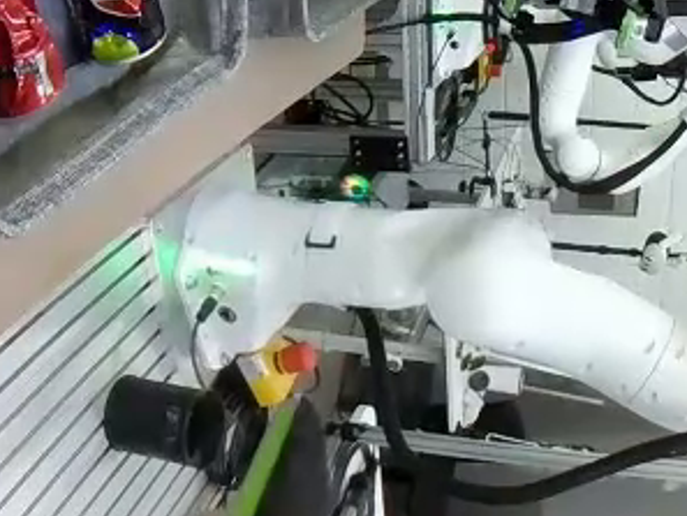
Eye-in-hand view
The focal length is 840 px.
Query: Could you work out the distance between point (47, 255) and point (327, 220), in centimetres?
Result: ~42.3 cm
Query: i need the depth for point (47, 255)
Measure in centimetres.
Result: ~51.1 cm
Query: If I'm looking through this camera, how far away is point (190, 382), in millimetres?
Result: ~989 mm
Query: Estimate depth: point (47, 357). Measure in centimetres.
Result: ~73.7 cm
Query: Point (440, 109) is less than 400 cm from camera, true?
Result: yes
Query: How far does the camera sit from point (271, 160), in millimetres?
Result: ~2266 mm
